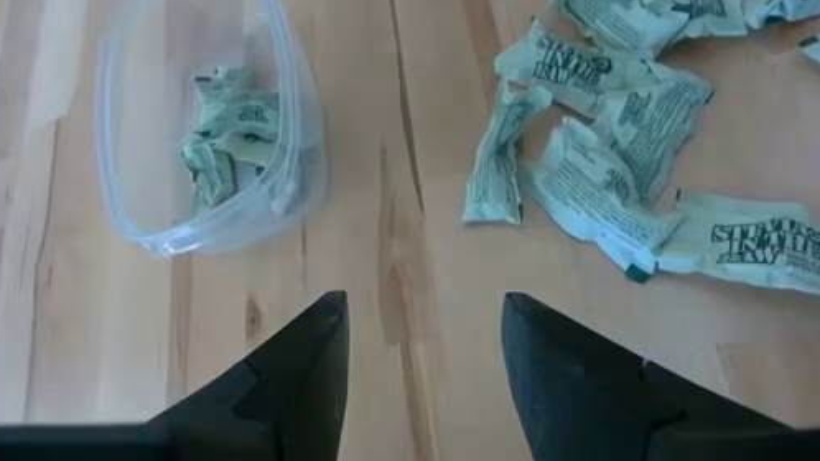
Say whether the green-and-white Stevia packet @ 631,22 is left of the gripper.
No
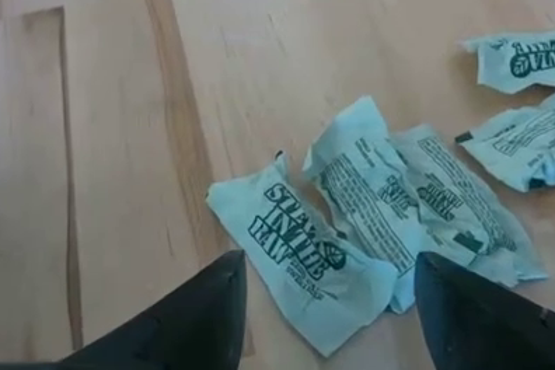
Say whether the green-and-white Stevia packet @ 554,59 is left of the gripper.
No
